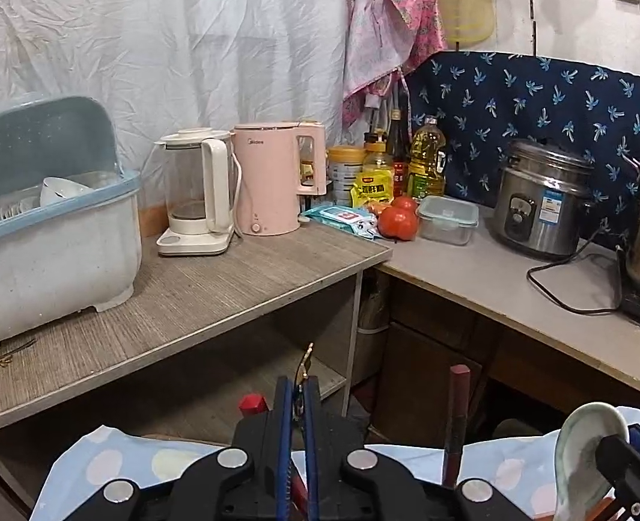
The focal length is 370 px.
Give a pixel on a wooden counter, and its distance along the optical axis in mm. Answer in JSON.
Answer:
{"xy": [176, 307], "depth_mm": 506}

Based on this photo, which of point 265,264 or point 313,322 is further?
point 313,322

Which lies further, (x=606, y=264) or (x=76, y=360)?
(x=606, y=264)

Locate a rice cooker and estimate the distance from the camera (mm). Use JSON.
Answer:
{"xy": [542, 206], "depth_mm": 729}

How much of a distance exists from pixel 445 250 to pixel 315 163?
345mm

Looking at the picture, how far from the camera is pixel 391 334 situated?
91.9 cm

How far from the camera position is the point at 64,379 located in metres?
0.342

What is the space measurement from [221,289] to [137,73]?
0.475m

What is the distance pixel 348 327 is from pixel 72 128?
685mm

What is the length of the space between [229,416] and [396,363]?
44.9cm

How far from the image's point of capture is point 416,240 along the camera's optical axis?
85.0 cm

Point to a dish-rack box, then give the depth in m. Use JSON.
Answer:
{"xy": [13, 260], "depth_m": 0.338}

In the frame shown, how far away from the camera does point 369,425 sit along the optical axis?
3.525 ft

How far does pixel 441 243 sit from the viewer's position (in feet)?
2.741

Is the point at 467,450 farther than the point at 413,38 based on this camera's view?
No

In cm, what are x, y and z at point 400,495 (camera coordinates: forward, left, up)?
(6.2, -1.7, -4.6)

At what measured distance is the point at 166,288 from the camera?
0.552m

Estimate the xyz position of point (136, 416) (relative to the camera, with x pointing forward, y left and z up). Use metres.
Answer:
(0.695, 0.404, -0.340)

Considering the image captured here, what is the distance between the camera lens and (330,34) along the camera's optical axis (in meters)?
0.938

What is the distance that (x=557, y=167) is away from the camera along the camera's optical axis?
2.284ft
